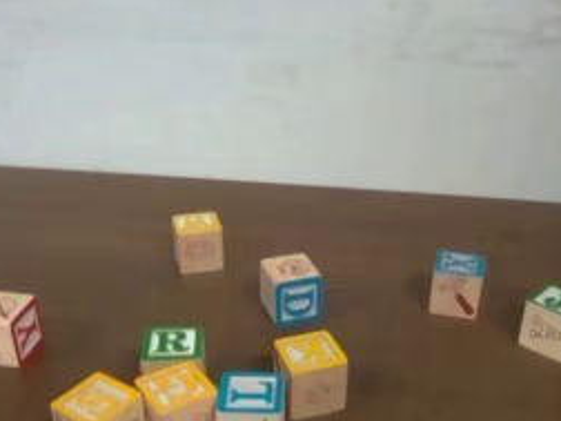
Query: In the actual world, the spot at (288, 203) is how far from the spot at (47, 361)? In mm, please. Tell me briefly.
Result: Roughly 256 mm in a straight line.
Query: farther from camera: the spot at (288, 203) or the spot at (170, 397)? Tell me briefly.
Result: I think the spot at (288, 203).
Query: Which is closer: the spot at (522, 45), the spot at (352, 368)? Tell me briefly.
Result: The closer one is the spot at (352, 368).
